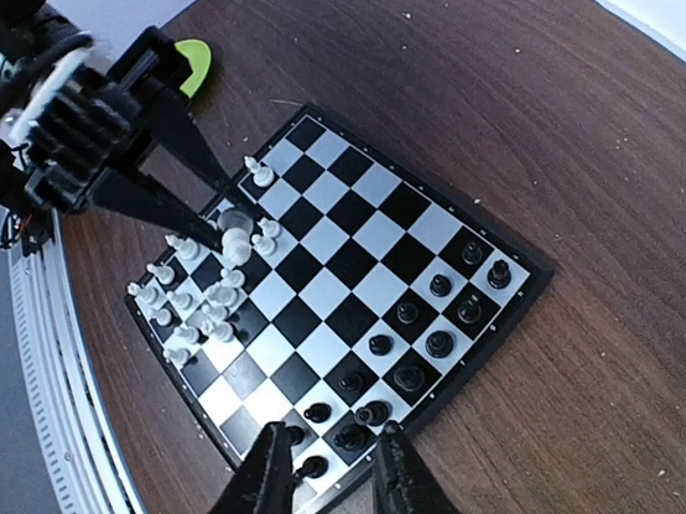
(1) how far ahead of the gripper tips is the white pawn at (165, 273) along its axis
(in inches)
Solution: 10.2 in
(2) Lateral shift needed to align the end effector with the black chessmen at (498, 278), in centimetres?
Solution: 12.1 cm to the right
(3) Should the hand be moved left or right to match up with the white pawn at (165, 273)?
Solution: Left
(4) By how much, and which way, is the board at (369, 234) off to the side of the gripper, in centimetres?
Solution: 3.3 cm to the right
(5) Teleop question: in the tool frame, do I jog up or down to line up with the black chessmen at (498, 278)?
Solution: Down
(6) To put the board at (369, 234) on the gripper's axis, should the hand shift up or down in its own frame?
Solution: Down
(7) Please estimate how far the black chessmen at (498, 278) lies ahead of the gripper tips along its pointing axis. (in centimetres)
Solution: 17.6 cm
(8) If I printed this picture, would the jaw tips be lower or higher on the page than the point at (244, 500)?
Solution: Higher
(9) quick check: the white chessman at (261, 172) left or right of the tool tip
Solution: Left
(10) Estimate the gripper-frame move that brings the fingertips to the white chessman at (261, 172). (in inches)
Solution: 2.4 in to the left, then 1.4 in down, then 12.2 in forward
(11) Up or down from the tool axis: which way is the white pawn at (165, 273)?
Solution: Down
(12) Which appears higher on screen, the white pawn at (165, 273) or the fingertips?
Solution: The white pawn at (165, 273)
